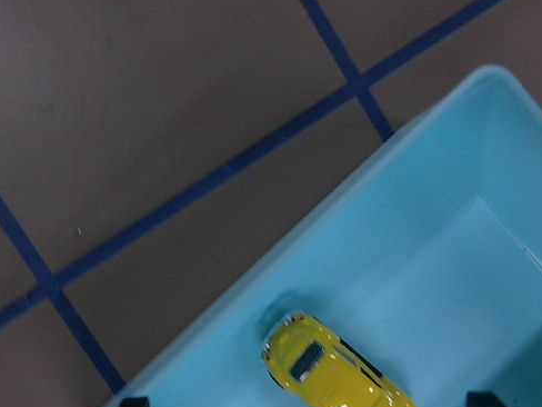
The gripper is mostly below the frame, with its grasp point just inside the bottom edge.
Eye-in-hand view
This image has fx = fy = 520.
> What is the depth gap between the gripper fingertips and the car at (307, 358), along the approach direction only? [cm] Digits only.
15
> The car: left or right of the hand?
right
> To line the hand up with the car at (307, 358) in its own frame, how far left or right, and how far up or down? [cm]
right 1, down 4
